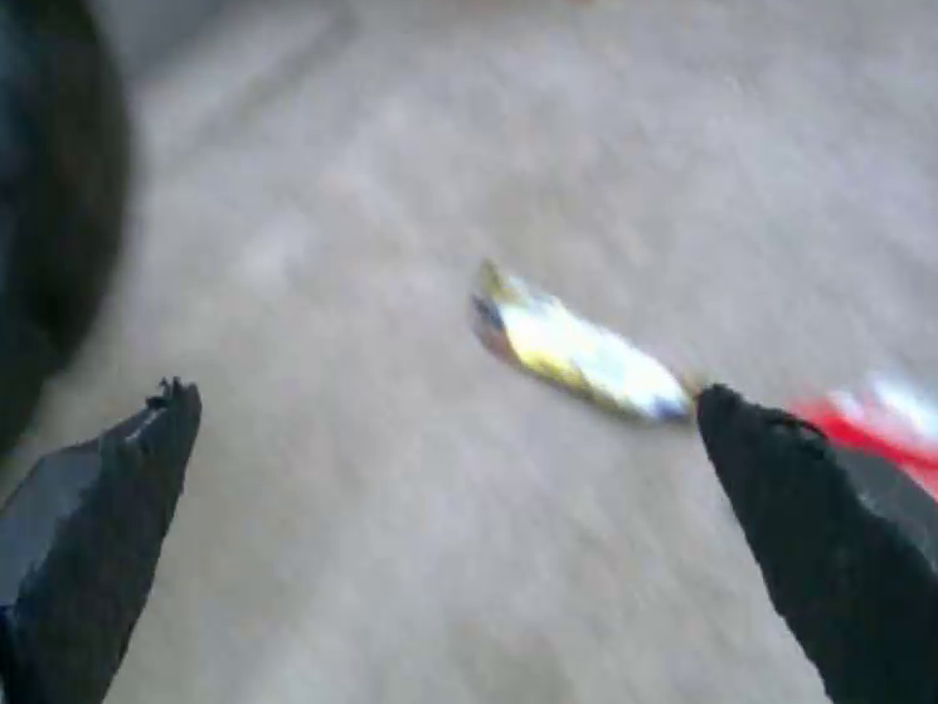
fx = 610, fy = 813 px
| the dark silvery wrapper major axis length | 7.7 inches |
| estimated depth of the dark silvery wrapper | 19.0 inches |
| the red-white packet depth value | 14.6 inches |
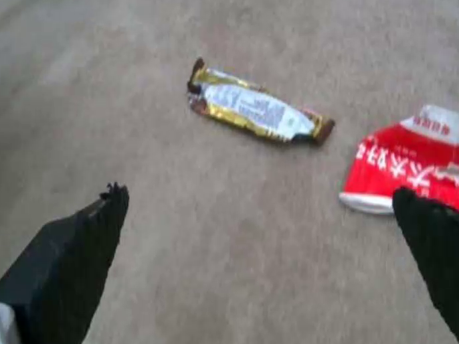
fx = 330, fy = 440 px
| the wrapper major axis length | 7.7 inches |
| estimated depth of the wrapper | 15.8 inches |
